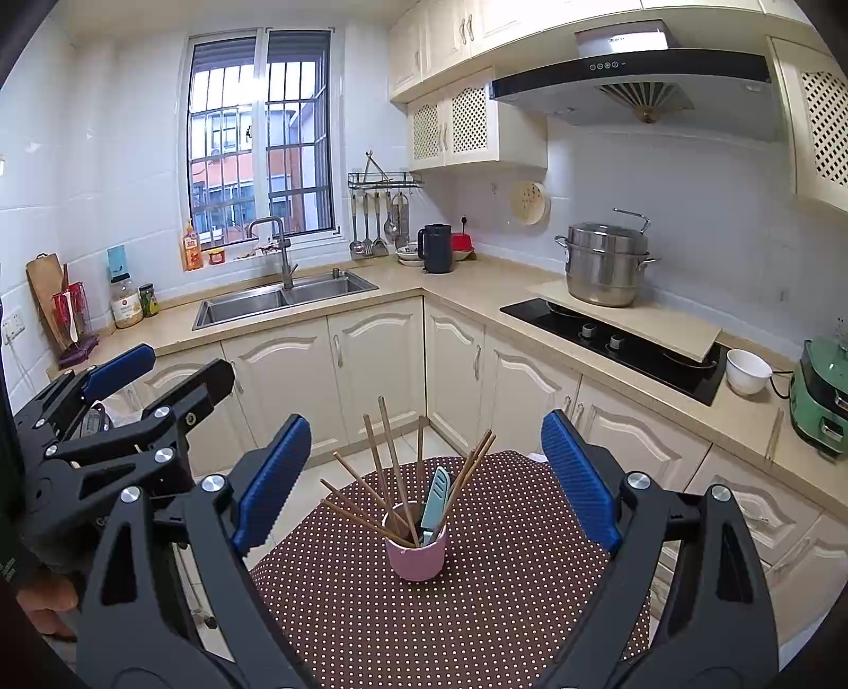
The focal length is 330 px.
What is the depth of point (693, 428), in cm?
49.7
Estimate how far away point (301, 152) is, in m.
1.520
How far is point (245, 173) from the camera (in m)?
1.394
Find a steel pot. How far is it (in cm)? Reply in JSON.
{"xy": [604, 265], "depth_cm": 84.3}
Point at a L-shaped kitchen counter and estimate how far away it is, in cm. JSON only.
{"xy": [477, 286], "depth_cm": 139.0}
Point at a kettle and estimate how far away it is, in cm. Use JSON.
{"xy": [438, 248], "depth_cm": 155.1}
